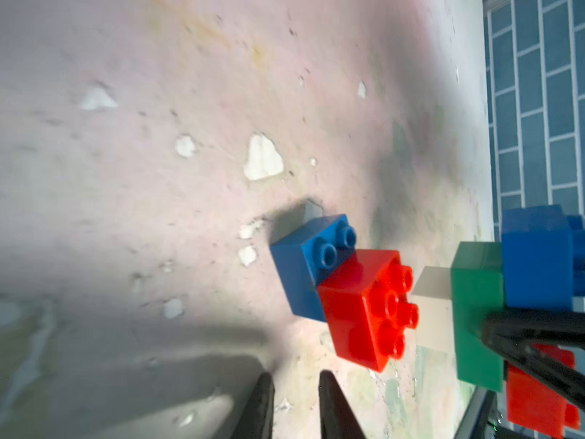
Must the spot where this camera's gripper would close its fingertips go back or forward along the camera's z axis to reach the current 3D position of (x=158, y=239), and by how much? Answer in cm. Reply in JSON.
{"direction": "back", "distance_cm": 2.0}

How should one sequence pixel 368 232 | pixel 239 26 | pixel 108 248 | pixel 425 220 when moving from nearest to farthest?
pixel 108 248 → pixel 239 26 → pixel 368 232 → pixel 425 220

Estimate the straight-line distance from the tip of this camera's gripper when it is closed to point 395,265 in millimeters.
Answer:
55

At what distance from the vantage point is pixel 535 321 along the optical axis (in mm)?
95

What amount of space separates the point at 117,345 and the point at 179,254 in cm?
2.7

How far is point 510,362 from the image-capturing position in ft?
0.333

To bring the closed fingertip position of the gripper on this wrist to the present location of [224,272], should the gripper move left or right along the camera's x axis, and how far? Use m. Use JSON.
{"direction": "left", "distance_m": 0.025}

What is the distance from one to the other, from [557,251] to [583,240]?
1.4 centimetres

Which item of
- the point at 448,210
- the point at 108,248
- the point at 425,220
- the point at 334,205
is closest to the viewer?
the point at 108,248

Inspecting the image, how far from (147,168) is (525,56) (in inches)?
30.53

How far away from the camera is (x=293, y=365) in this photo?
0.337 feet

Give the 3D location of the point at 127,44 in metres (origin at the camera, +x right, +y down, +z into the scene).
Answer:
(-0.045, -0.045, 0.071)

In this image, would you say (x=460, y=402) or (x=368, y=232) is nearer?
(x=368, y=232)

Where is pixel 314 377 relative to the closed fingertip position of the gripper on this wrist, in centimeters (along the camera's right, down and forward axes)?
(0.9, 1.3, 1.9)

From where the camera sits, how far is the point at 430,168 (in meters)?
0.242

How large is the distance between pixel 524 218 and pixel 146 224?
0.147 metres

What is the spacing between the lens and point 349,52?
0.150 meters

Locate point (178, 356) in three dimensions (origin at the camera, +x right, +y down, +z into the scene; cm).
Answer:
(-3.4, 3.9, 7.2)

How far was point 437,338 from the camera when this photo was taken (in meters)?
0.129

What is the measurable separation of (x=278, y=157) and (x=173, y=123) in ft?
0.135

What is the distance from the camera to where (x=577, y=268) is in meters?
0.093

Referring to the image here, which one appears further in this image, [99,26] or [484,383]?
[484,383]

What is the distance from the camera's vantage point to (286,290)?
10.2cm

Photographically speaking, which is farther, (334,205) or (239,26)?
(334,205)

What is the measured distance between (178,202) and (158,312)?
3.1 cm

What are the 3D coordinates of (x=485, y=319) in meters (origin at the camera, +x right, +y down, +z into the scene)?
(0.086, 0.042, 0.106)

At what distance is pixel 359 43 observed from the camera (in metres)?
0.159
